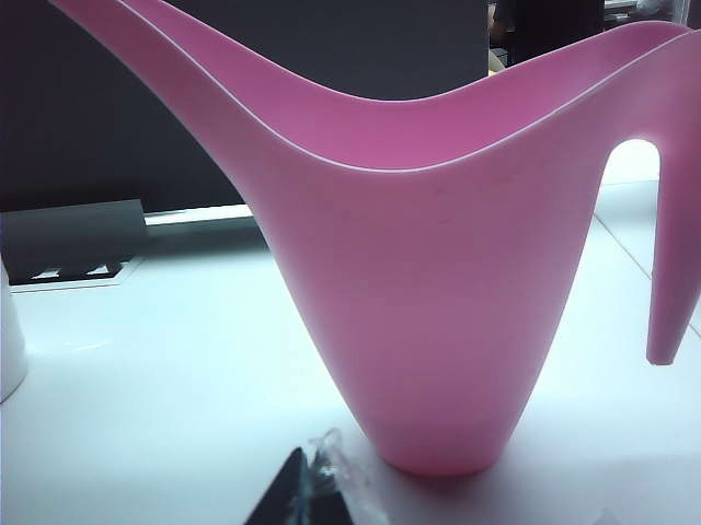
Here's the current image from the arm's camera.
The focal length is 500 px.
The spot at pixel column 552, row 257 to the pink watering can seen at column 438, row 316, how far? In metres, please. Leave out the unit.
0.048
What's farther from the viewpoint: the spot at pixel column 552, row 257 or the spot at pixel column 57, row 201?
spot at pixel column 57, row 201
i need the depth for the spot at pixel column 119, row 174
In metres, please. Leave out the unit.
0.615
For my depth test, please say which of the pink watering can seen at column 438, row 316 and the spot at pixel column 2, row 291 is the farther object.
spot at pixel column 2, row 291
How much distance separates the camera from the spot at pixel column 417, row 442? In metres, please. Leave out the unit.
0.251
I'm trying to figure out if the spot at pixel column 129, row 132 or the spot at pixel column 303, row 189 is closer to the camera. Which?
spot at pixel column 303, row 189
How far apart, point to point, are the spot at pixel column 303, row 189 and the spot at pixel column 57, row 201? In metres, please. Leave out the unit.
0.594
